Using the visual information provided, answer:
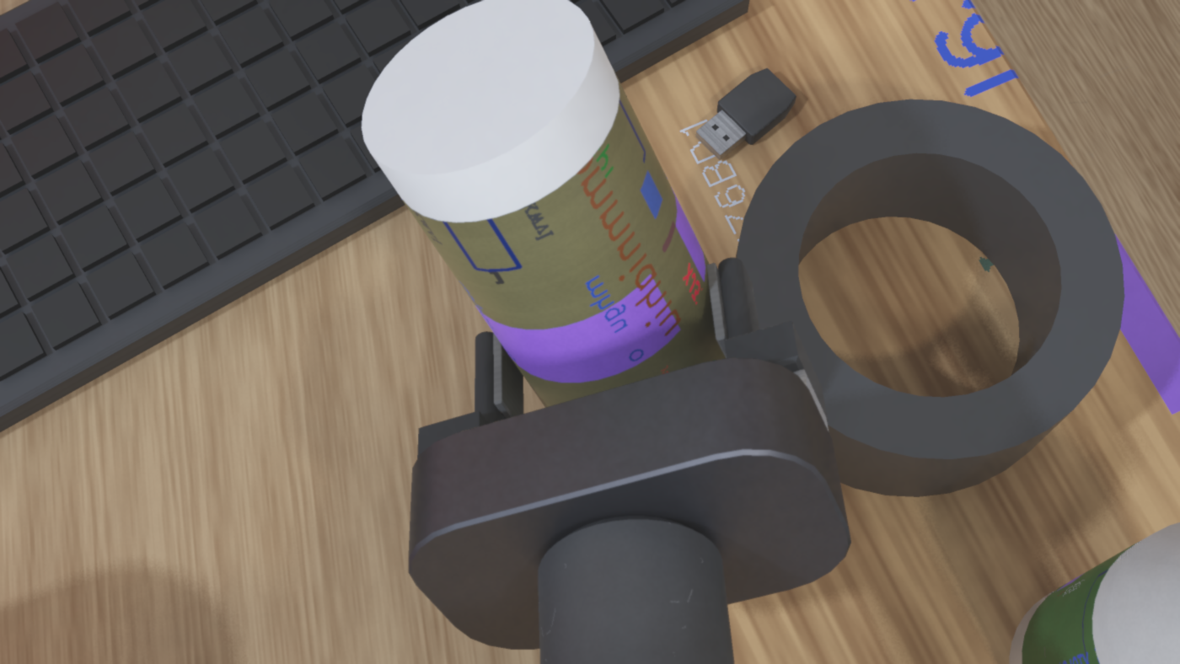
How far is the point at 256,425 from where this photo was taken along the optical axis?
47.2 cm

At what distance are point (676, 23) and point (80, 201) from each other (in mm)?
203

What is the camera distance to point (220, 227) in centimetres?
47.6

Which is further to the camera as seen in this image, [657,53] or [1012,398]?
[657,53]

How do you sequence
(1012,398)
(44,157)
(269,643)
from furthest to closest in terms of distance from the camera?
(44,157), (269,643), (1012,398)

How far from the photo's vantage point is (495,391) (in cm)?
37.1

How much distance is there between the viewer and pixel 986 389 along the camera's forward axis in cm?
42.3

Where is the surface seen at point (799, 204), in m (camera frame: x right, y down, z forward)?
(0.062, -0.038, 0.442)

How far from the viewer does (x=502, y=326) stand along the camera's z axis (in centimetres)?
35.3

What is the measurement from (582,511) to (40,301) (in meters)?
0.235

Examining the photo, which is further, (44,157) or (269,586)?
(44,157)

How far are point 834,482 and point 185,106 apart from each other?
0.269m

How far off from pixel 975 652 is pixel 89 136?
1.059ft

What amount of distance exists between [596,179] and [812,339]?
12.9cm

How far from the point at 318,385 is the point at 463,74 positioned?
0.576 ft

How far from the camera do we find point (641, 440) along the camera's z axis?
1.036 ft

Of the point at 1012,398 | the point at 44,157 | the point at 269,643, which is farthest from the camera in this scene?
the point at 44,157

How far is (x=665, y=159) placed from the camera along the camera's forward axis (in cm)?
50.0

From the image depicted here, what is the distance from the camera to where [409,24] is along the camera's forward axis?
50.2 centimetres

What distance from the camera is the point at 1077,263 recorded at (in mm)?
435

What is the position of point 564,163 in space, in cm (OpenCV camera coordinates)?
(-0.5, -3.5, 31.3)

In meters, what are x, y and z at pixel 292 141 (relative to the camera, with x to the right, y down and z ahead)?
(-0.097, -0.062, 0.485)
